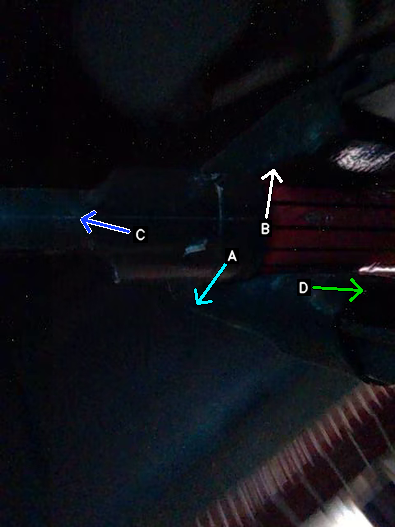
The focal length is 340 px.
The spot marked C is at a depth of 59 millimetres.
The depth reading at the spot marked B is 61 millimetres.
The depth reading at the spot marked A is 78 millimetres.
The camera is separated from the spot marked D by 57 millimetres.
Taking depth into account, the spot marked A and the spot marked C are 33 millimetres apart.
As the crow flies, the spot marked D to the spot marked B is 26 millimetres.
